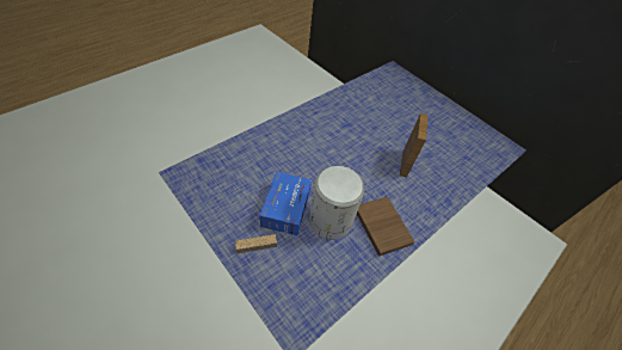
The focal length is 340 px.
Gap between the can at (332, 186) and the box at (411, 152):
5.5 in
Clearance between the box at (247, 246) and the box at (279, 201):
0.5 in
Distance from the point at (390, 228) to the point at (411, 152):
5.6 in
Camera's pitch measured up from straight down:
38 deg
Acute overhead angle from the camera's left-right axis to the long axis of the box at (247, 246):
13 deg
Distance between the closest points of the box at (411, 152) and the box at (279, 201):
7.2 in
